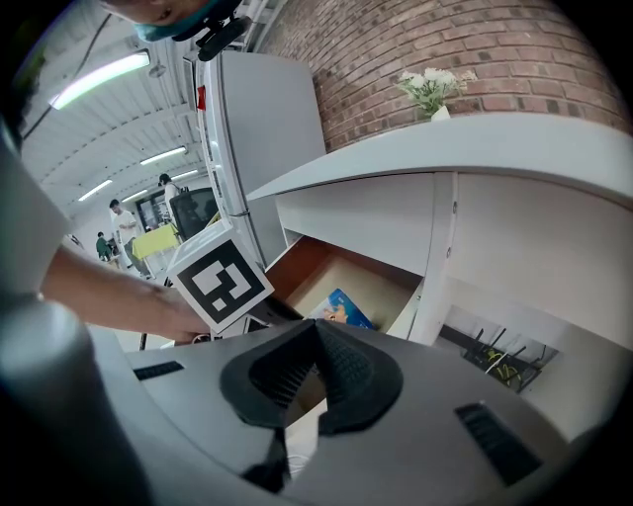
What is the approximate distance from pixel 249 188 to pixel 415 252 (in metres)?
0.652

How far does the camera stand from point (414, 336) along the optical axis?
145mm

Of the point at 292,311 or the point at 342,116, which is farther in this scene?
the point at 342,116

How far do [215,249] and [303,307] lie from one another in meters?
0.272

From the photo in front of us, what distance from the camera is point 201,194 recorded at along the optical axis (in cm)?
114.7

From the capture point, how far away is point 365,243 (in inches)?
5.75

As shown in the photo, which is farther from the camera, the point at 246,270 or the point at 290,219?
the point at 290,219

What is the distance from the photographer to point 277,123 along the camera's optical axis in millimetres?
558

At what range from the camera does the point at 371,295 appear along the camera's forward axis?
26.9 cm

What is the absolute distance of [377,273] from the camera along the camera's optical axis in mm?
290

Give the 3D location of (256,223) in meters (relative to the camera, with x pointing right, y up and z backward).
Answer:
(-0.274, 0.116, -0.633)

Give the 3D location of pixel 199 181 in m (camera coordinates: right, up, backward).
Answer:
(-4.801, 2.767, -4.811)

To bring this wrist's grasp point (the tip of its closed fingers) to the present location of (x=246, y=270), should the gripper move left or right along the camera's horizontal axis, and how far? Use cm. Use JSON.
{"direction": "left", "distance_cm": 5.4}

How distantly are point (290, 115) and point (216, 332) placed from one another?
0.868 m

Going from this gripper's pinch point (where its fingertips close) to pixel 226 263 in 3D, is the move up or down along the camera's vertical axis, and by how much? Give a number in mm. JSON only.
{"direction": "up", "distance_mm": 42}

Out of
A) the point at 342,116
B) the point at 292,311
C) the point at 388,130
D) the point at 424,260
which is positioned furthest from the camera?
the point at 342,116

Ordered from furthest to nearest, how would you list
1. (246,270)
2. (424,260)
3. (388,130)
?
1. (388,130)
2. (246,270)
3. (424,260)

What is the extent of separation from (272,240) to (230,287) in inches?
23.85

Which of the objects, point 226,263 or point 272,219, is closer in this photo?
point 226,263

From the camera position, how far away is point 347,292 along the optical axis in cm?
30.2

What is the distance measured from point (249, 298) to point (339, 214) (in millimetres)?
125

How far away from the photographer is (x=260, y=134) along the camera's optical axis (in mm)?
535

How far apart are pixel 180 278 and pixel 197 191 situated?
1542 mm

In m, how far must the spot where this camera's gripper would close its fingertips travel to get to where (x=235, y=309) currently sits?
0.065

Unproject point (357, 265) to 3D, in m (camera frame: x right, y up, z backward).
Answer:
(0.088, -0.035, -0.335)

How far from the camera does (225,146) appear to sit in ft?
1.544

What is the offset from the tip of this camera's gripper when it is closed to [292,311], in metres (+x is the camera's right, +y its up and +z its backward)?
(-0.033, -0.042, -0.112)
